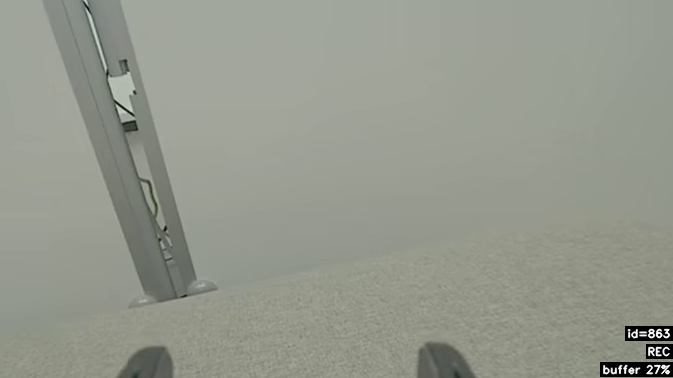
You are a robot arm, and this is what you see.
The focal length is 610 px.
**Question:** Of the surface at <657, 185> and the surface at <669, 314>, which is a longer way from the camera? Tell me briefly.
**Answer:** the surface at <657, 185>

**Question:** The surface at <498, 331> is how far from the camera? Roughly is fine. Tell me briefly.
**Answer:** I'd estimate 0.33 m.

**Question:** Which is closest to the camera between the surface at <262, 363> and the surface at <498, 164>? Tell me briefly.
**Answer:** The surface at <262, 363> sits closer.

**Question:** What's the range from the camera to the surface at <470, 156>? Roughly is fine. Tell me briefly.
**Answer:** 0.73 m, roughly.

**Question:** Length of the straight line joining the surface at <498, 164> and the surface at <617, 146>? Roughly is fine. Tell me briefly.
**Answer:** It's about 0.14 m.

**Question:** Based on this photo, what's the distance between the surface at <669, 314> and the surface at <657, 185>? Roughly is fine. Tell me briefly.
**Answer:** The distance is about 0.50 m.

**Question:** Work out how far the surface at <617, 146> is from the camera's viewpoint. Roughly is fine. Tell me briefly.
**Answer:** 0.76 m or so.

